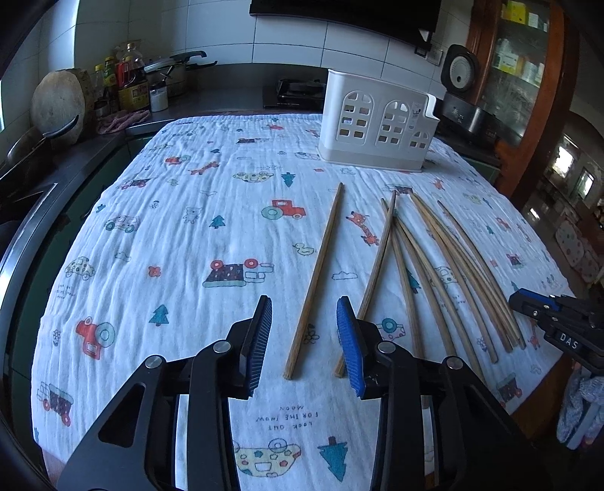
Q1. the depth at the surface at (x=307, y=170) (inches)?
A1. 12.2 in

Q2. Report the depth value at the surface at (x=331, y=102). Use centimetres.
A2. 28.4 cm

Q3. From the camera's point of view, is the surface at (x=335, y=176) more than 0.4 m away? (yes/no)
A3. no

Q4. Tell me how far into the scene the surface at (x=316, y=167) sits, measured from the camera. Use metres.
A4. 0.326 m

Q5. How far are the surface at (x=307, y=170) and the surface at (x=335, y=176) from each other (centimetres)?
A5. 4.0 cm

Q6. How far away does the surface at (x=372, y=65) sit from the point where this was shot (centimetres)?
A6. 89.4 cm

